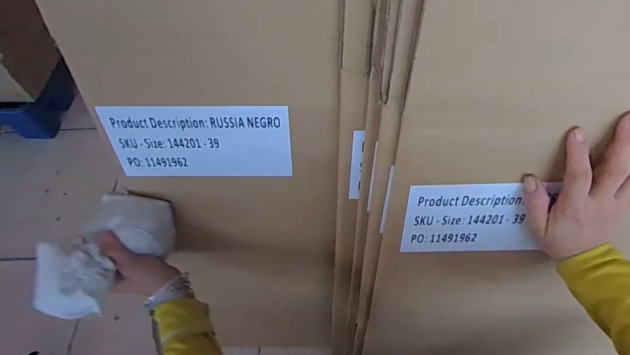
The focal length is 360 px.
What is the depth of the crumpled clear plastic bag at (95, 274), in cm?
45.0
